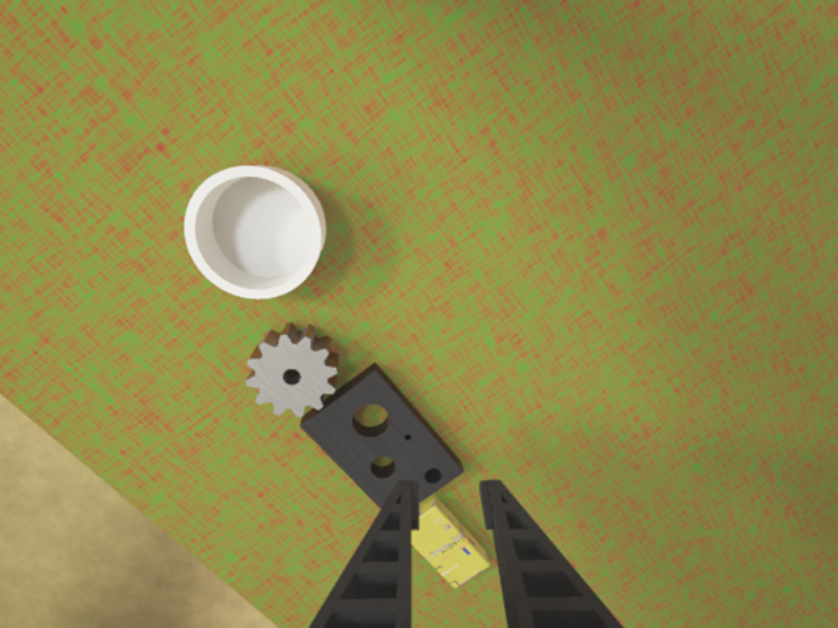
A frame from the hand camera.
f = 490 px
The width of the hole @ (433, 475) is 1.1 cm.
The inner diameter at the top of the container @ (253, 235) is 5.5 cm.
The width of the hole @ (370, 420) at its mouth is 2.3 cm.
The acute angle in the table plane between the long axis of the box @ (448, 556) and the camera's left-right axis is 54 degrees.
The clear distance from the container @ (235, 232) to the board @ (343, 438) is 6.8 cm.
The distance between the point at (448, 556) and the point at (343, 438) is 11.5 cm.
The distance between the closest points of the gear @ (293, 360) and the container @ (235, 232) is 2.4 cm.
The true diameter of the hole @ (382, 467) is 1.6 cm.
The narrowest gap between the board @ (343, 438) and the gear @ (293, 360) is 0.5 cm.
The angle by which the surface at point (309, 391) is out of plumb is 90 degrees.
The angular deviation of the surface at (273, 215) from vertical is 90 degrees.
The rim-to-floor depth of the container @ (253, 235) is 2.9 cm.
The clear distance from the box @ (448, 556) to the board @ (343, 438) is 0.7 cm.
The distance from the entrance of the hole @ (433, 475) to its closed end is 1.0 cm.
